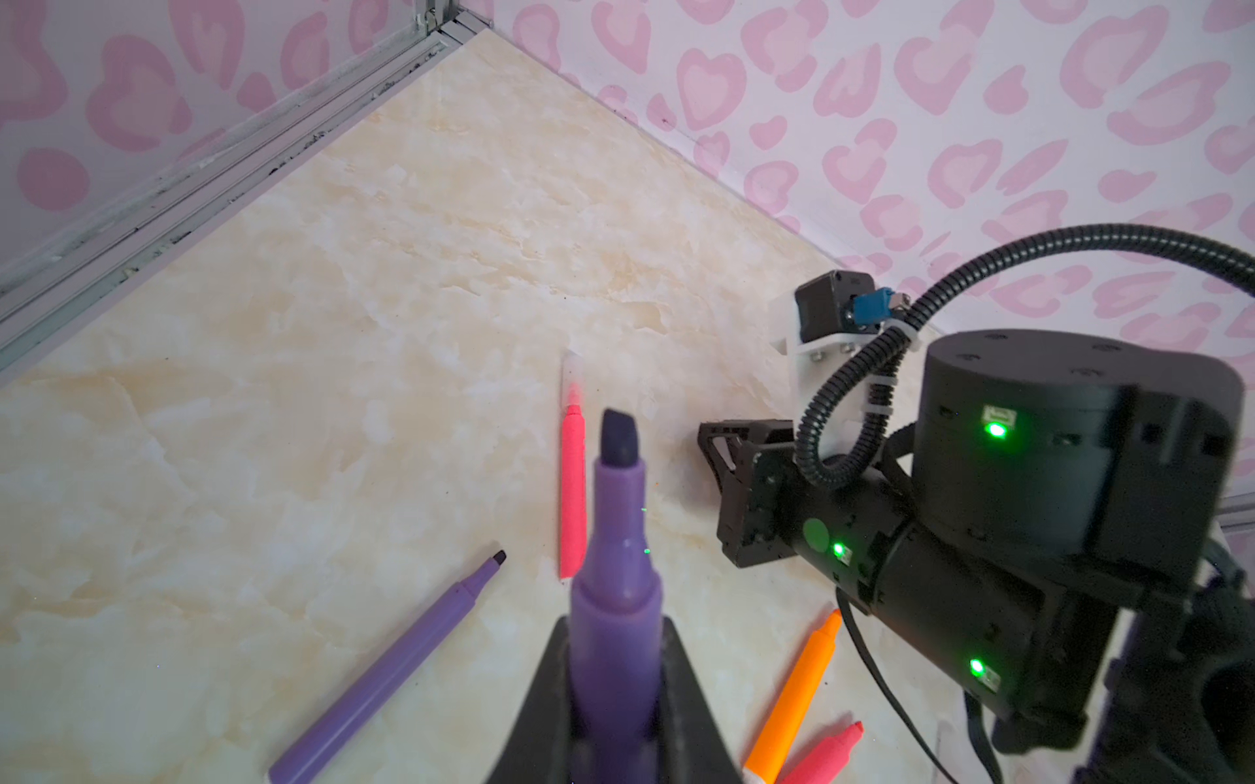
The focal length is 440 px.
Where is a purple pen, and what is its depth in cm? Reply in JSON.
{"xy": [625, 758], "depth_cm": 6.1}
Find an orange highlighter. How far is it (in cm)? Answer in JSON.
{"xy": [773, 744], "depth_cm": 24.6}
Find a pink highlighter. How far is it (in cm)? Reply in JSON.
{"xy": [572, 502], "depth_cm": 26.2}
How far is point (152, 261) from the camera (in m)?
0.250
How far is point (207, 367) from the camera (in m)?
0.233
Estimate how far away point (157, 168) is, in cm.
30.8
